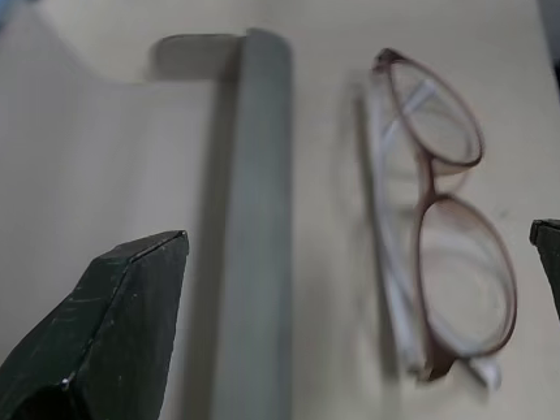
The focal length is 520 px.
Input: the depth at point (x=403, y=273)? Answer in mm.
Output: Roughly 169 mm from the viewpoint.
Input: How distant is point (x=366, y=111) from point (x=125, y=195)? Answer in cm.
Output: Roughly 9.7 cm.
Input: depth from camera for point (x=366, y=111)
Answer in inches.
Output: It's about 7.9 in away.
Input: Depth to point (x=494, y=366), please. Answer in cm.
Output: Somewhere near 15.4 cm.
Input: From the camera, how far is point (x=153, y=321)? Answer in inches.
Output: Approximately 3.3 in.
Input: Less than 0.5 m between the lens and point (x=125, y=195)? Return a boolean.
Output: true
